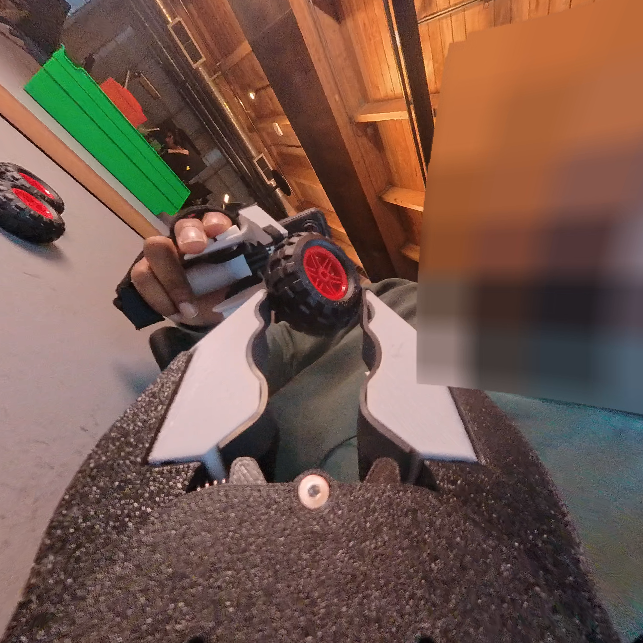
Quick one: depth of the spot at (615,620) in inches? 6.1
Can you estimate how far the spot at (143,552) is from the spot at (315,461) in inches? 10.3
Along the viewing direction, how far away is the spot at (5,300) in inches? 7.2
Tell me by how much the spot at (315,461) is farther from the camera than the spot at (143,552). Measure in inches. 9.4
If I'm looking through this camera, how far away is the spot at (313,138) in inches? 159.0
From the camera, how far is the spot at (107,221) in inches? 18.1
